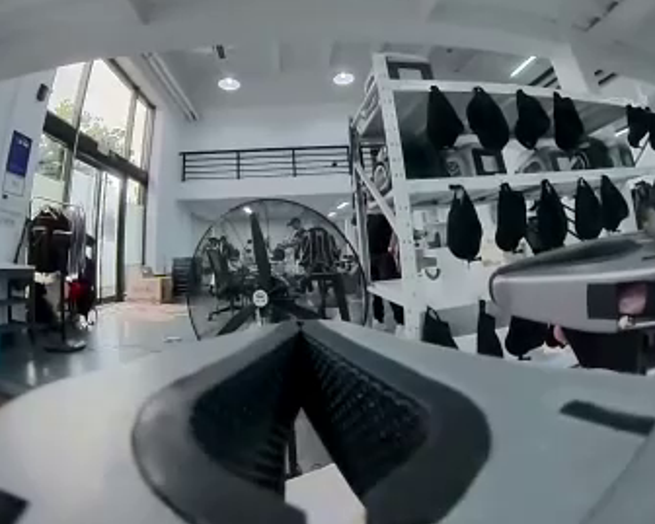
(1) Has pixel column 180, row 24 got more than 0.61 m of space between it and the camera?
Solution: yes
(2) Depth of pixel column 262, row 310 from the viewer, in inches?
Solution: From where the picture was taken, pixel column 262, row 310 is about 46.7 in away.
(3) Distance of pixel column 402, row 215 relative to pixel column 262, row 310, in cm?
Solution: Measured in 3D, the distance from pixel column 262, row 310 to pixel column 402, row 215 is 65.4 cm.
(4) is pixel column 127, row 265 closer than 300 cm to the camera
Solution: no
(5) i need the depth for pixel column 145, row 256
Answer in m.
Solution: From where the picture was taken, pixel column 145, row 256 is about 5.492 m away.
